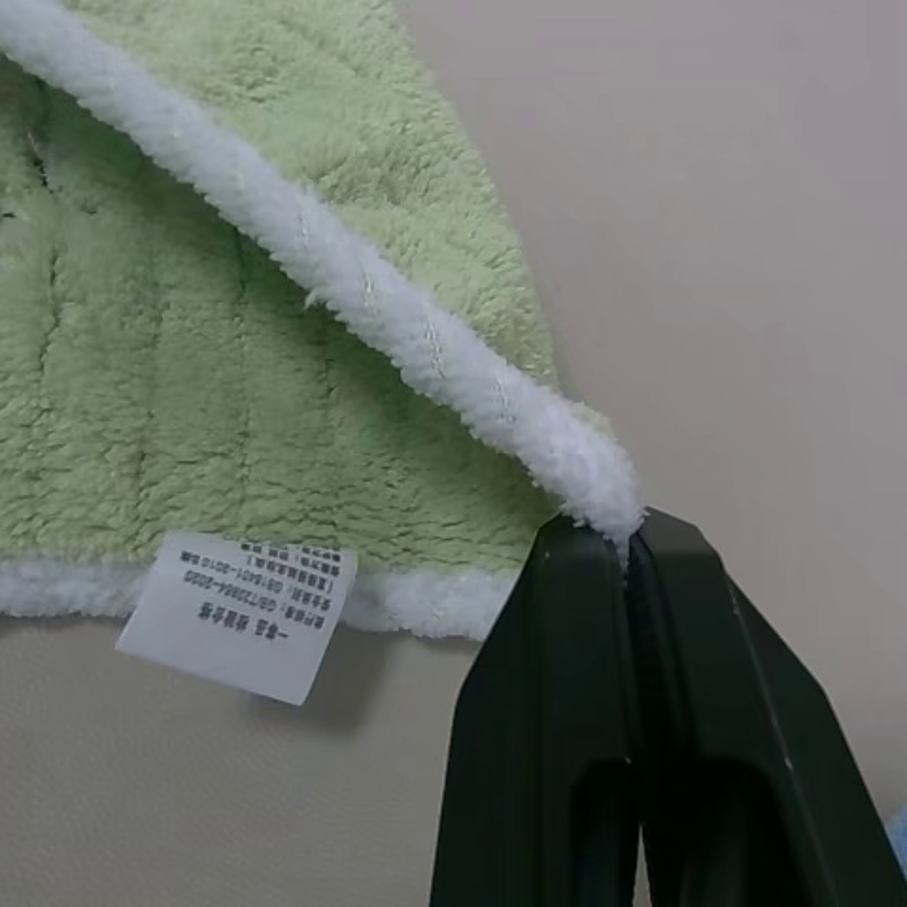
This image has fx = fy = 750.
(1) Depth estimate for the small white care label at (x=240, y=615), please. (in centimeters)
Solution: The small white care label at (x=240, y=615) sits about 9.6 centimeters away.
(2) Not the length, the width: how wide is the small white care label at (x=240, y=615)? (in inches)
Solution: It measures about 0.9 inches.
